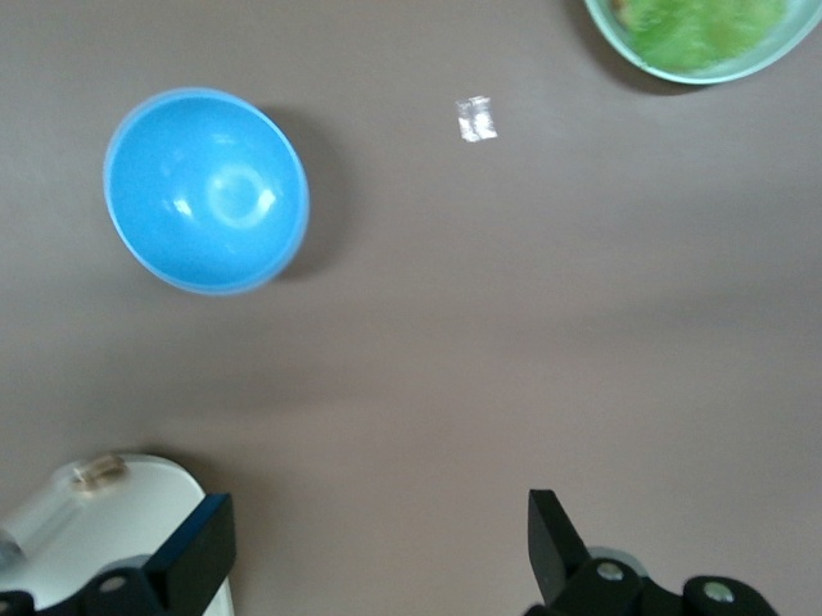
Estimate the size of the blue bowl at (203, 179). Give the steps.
Actual span ≈ 13.8 cm
Edge pixels: (146, 102), (266, 281)
Span in pixels = √((266 - 146)² + (281 - 102)²) = 216 px
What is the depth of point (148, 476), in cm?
40.6
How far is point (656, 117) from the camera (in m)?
0.388
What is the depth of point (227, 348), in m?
0.418
